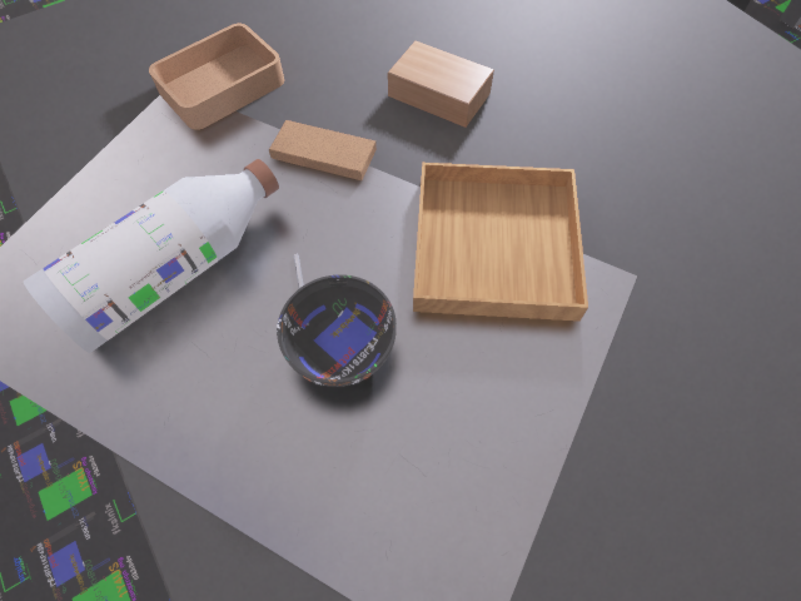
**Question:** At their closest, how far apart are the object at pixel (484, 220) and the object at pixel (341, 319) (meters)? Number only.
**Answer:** 0.021

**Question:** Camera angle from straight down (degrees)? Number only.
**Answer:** 29

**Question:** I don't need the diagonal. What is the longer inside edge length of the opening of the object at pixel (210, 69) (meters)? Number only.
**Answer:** 0.103

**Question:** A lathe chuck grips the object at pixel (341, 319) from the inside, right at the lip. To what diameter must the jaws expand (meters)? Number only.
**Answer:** 0.081

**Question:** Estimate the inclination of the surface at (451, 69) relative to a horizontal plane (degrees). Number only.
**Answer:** 0

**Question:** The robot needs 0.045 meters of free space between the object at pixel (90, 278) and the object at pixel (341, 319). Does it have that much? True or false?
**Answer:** True

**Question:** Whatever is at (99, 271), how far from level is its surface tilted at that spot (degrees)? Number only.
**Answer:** 23

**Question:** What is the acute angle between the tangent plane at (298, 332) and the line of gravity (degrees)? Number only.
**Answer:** 41

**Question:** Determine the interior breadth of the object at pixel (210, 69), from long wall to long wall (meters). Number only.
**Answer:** 0.071

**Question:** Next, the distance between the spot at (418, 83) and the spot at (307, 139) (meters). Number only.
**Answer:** 0.118

